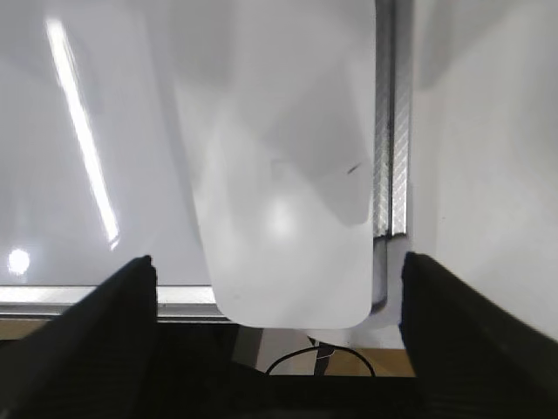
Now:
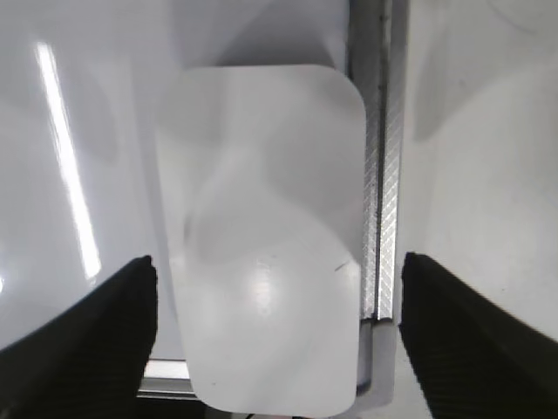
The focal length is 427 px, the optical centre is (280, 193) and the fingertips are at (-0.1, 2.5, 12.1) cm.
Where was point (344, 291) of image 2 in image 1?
[358, 195]
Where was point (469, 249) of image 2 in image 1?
[482, 162]
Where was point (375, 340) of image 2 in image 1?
[390, 255]
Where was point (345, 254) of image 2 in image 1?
[359, 155]
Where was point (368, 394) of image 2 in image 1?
[383, 311]
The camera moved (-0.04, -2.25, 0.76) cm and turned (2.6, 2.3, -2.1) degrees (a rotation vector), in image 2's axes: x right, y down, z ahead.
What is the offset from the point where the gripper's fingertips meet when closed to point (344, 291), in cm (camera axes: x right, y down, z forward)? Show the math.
In image 1: (358, 195)
Lens distortion: small
Corrected for the turn = (358, 195) rotated by (-2.6, -2.3, 2.1) degrees = (340, 217)
Parallax in y = 217 - 291 = -74 px
Pixels from centre = 217 - 193 = 24 px
Depth = (focal length * move down - pixels from centre * move ahead) / parallax = (427 * (-2.25) - 24 * 0.76) / (-74) = (-960.75 - 18.24) / (-74) = -978.99 / (-74) = 13.2 cm
Right of the camera = (x - centre x) * depth / focal length = (344 - 280) * 13.2 / 427 = 2.0 cm
Down from the camera = (y - centre y) * depth / focal length = (291 - 193) * 13.2 / 427 = 3.0 cm
Offset = (right, down, depth) - fingertips = (2.0, 3.0, 13.2) - (-0.1, 2.5, 12.1) = (2.1, 0.5, 1.1) cm
Would the fingertips close on that exact spot? maybe
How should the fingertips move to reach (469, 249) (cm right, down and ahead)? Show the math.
In image 1: (482, 162)
Lens distortion: small
Corrected for the turn = (482, 162) rotated by (-2.6, -2.3, 2.1) degrees = (462, 189)
Parallax in y = 189 - 249 = -60 px
Pixels from centre = 189 - 193 = -4 px
Depth = (focal length * move down - pixels from centre * move ahead) / parallax = (427 * (-2.25) - (-4) * 0.76) / (-60) = (-960.75 - (-3.04)) / (-60) = -957.71 / (-60) = 16.0 cm
Right of the camera = (x - centre x) * depth / focal length = (469 - 280) * 16.0 / 427 = 7.1 cm
Down from the camera = (y - centre y) * depth / focal length = (249 - 193) * 16.0 / 427 = 2.1 cm
Offset = (right, down, depth) - fingertips = (7.1, 2.1, 16.0) - (-0.1, 2.5, 12.1) = (7.2, -0.4, 3.9) cm
Would the fingertips close on that exact spot? no
